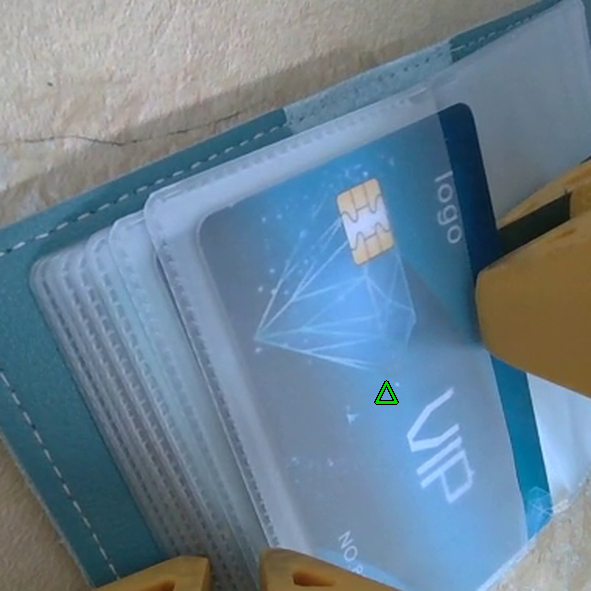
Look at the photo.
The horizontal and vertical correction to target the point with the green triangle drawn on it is 2.5 cm to the right and 2.4 cm up.
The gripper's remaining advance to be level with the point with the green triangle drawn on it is 1.6 cm.
